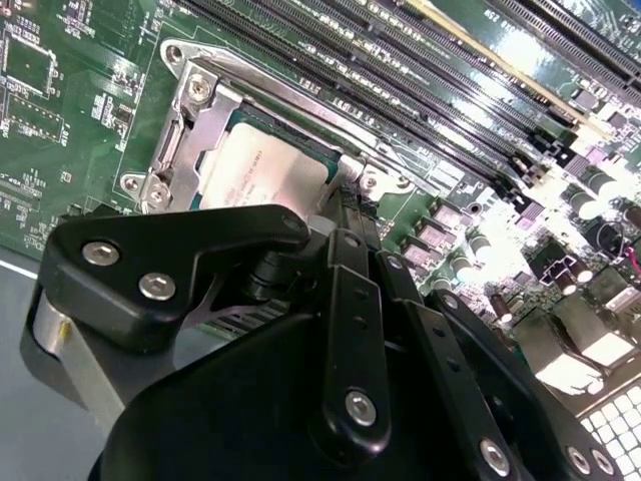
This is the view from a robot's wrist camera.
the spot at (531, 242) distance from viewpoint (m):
0.167
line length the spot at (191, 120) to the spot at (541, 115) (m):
0.124
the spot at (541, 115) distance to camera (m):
0.137
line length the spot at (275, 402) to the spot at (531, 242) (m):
0.143
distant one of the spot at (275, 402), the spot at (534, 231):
spot at (534, 231)
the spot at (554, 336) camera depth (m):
0.169
